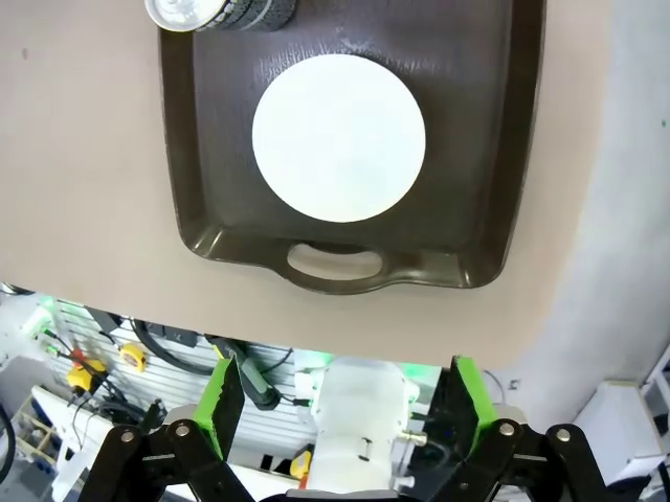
Find the real distance, not the image one, between the surface at 253,94 and the surface at 178,173. I need it in cm. Return JSON.
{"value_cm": 9.5}
Find the real distance, not the image one, between the surface at 98,19 and the surface at 391,230. I need it in cm. Return JSON.
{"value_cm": 35.0}
Find the real distance, not the image one, between the surface at 426,265 and the surface at 243,50. I need it in cm. Return JSON.
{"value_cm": 23.5}
Give me the range from the camera to the surface at 426,265. I need it in cm. Return JSON.
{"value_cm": 32.3}
Estimate depth: the surface at 98,19. I need it in cm. Return JSON.
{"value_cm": 25.9}
If I'm looking through this camera, how far away is the surface at 639,416 in cm? Return JSON.
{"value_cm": 127.8}
What's the distance to the surface at 243,50 from the camera position in cm? Return JSON.
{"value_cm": 26.3}
Find the distance between the surface at 178,173 and the camera. I need it in cm. Return JSON.
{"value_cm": 30.5}
